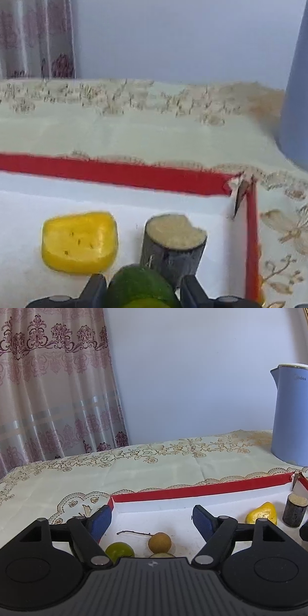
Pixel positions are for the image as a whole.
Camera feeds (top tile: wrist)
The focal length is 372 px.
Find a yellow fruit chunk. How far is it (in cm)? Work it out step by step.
Location: (80, 244)
Edge pixels: (40, 247), (118, 241)
Size in pixels = sqrt((118 - 40)**2 + (247 - 241)**2) = 78 px
Actual size ~ 4.8 cm
Distance = focal length * actual size / size in pixels = 372 * 4.8 / 78 = 22.9 cm
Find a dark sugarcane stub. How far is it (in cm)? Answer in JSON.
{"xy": [175, 248], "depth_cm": 19.3}
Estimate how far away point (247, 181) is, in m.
0.246
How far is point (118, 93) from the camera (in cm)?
49.8
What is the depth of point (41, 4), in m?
1.129
